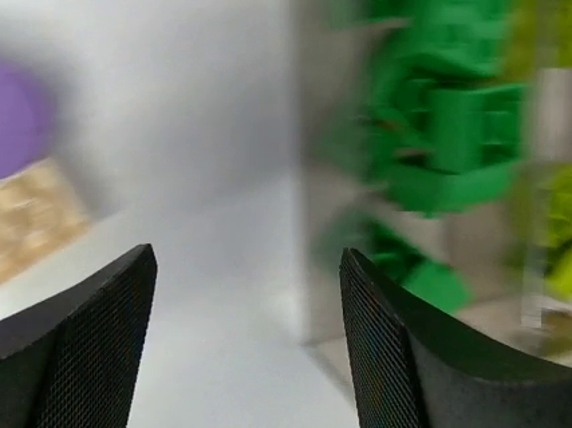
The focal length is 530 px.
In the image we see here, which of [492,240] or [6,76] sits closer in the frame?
[6,76]

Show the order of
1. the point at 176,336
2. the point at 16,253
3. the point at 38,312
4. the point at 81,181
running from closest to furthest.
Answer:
the point at 38,312, the point at 16,253, the point at 81,181, the point at 176,336

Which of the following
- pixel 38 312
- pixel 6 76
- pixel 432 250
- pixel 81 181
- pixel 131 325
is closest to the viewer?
pixel 38 312

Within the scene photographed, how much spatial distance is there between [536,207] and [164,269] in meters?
0.179

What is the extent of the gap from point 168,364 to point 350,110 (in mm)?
134

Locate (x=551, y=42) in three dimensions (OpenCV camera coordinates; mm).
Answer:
(125, -81, 247)

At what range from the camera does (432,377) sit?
0.068 meters

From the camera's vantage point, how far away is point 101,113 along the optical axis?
19.2 cm

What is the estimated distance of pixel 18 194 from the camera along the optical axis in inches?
6.69

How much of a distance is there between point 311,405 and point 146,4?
194 millimetres

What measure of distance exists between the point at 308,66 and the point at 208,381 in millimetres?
144

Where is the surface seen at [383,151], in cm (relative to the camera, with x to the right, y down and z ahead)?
(4.0, -2.6, 21.8)

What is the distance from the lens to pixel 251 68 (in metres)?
0.209

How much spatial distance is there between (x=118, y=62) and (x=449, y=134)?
0.410ft

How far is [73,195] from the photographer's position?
0.196 meters

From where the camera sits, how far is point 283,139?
0.221 meters

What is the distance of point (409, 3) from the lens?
0.186 meters

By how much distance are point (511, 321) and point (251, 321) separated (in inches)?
5.24

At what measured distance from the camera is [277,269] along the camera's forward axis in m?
0.234

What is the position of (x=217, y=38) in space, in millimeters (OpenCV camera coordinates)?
(-27, -69, 202)

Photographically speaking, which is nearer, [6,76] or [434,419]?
[434,419]

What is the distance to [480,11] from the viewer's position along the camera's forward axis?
0.177 meters

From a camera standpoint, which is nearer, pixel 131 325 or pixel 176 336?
pixel 131 325
